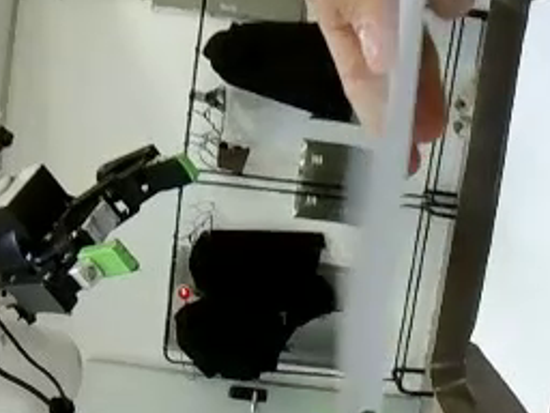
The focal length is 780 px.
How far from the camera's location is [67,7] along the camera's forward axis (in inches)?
169.61

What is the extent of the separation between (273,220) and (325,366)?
3.317 ft

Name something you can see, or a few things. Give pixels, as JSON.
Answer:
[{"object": "sheet", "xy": [402, 13]}]

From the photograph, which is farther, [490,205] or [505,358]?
[490,205]

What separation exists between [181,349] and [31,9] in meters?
2.240

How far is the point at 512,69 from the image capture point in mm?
632

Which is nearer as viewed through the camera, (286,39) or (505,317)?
(505,317)

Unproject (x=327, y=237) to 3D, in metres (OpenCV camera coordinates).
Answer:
(0.304, 0.181, 4.509)

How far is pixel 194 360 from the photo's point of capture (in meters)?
4.491

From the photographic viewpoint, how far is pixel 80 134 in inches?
172.53

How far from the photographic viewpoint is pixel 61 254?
1.704 ft

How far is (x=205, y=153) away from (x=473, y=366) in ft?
12.369

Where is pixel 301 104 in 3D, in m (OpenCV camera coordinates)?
(0.136, -0.533, 4.033)

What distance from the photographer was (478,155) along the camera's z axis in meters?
0.659

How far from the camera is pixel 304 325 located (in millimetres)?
4766

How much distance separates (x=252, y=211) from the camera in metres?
4.500

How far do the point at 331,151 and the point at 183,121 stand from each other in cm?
85.4

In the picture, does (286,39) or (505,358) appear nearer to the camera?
(505,358)
